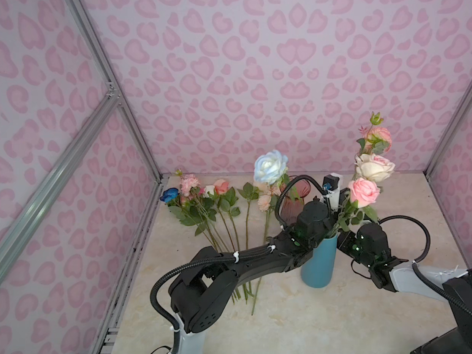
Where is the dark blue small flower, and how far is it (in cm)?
(170, 194), 107.3 cm
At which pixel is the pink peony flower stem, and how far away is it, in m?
(188, 182), 1.048 m
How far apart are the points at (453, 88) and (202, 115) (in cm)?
88.9
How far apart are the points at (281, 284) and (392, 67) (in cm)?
79.1
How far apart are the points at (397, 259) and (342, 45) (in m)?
0.658
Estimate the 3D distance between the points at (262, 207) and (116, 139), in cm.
56.2
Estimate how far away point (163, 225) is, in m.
1.073
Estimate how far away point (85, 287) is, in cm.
83.3
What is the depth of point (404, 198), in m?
1.157
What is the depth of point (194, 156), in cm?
120.1
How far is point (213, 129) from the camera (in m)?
1.097
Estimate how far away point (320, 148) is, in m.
1.168
